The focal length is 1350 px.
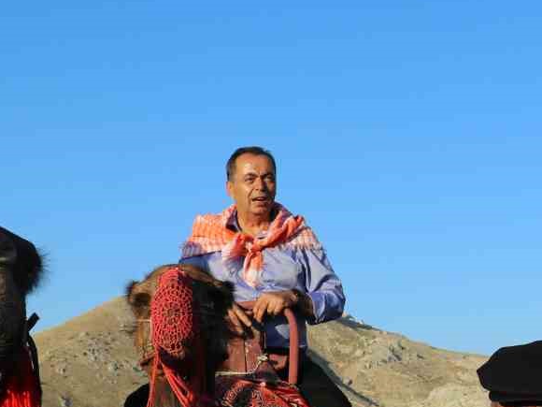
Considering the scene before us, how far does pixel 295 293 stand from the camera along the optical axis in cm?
780

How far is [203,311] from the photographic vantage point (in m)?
6.58

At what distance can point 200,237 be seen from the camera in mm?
8534

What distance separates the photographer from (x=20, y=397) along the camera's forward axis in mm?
5099

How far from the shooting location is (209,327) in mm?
6553

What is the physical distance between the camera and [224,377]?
24.6 feet

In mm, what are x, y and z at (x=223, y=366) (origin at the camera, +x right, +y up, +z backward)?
(-253, -876, -7272)

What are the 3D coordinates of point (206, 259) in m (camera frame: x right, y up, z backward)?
(-0.40, -0.35, -8.45)

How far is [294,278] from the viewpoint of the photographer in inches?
330

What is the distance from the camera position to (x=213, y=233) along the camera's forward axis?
27.9ft

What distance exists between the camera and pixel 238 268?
842 centimetres

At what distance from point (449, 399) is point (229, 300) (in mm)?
56391

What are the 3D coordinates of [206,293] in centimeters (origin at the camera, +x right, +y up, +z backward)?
(-32, -44, -667)
